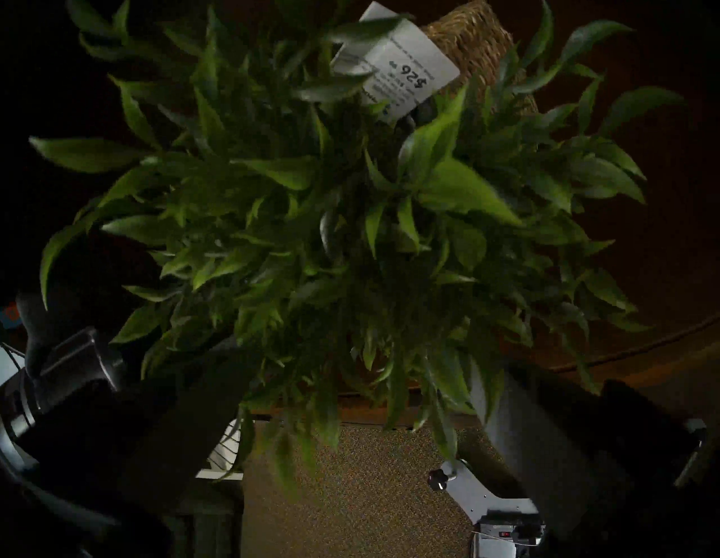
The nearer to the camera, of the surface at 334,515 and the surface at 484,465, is the surface at 484,465.
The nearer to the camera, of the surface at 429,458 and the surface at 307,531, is the surface at 429,458.
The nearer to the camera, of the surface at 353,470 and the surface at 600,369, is the surface at 600,369.
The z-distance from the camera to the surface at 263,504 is 136.9 centimetres.
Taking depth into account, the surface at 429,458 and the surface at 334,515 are 54.7 centimetres apart.
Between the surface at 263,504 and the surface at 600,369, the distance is 187.9 centimetres.
